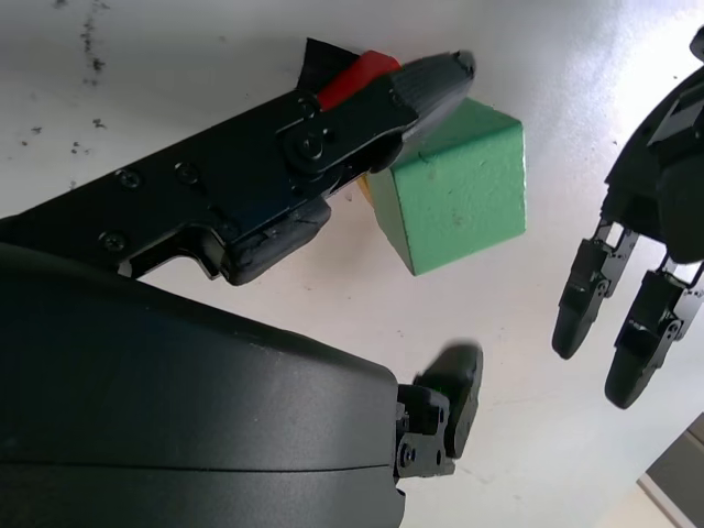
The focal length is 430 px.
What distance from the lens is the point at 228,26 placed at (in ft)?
0.755

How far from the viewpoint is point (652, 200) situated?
26.3 centimetres

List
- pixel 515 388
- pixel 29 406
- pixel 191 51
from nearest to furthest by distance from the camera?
pixel 29 406 → pixel 191 51 → pixel 515 388

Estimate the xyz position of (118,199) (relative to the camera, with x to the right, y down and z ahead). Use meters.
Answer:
(-0.042, -0.011, 0.074)

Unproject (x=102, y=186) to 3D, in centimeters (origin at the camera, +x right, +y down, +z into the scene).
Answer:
(-4.4, -1.3, 7.3)

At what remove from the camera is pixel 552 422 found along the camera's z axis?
1.760 ft

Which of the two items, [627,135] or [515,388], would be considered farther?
[515,388]

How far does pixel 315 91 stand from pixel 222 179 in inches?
7.75

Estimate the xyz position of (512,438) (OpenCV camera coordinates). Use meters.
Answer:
(0.184, 0.211, 0.523)

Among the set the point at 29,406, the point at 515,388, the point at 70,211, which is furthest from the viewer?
the point at 515,388

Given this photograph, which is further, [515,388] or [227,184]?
[515,388]

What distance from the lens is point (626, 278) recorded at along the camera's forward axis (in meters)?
0.435

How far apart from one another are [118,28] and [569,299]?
31.9cm

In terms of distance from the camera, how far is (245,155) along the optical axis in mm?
86

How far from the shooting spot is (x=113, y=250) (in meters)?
0.071

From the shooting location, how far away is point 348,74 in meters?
0.243

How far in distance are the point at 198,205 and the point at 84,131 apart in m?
0.208

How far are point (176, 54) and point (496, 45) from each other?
19.4 cm

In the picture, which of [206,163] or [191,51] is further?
[191,51]

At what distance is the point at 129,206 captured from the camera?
74 mm

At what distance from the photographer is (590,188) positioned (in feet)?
1.183

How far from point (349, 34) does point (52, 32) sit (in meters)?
0.151

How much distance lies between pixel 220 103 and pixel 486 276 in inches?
9.99
